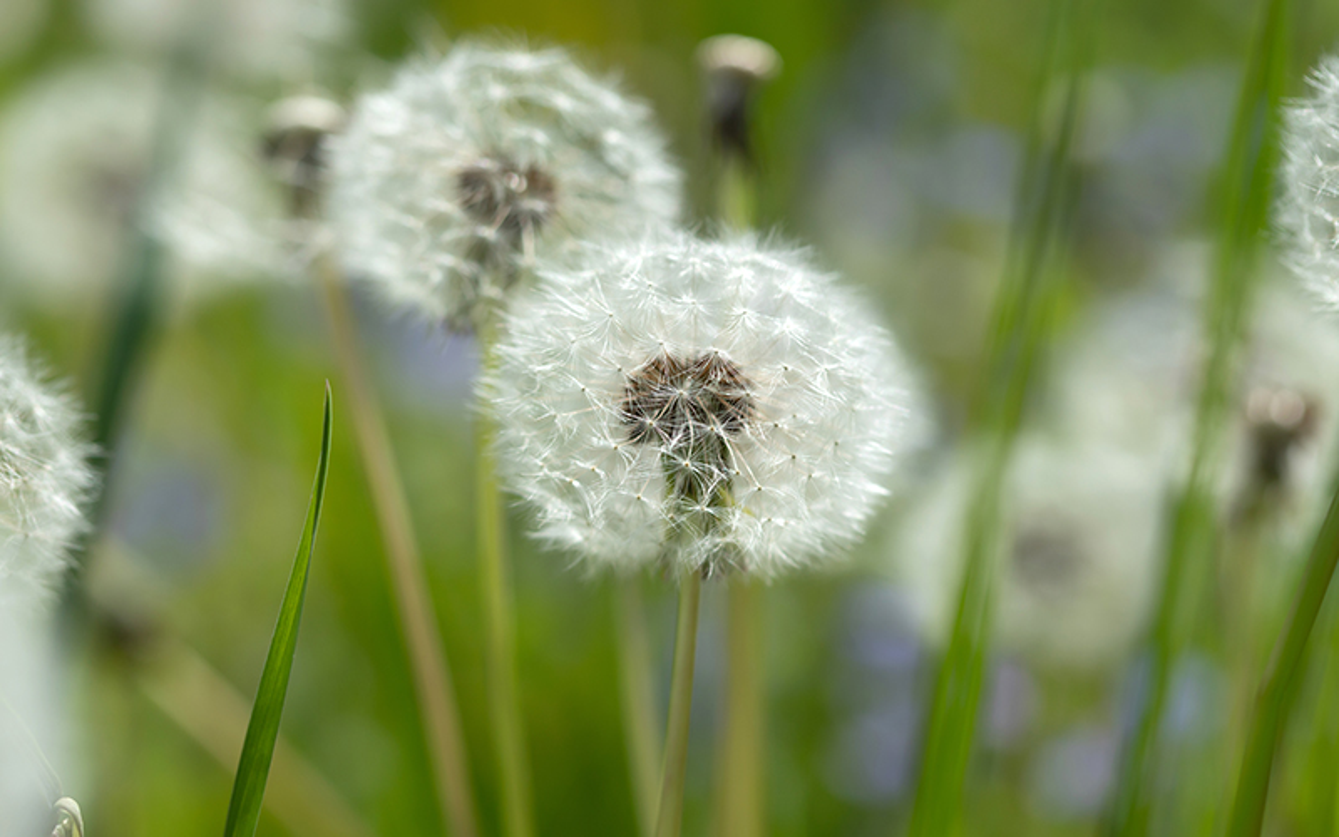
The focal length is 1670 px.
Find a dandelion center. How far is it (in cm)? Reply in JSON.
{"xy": [688, 421], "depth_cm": 16.7}
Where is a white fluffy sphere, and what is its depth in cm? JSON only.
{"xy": [697, 407], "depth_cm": 16.9}
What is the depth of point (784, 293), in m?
0.174
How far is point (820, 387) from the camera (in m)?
0.171
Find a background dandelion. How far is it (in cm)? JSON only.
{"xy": [491, 174], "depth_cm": 20.2}
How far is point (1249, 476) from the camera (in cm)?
23.2
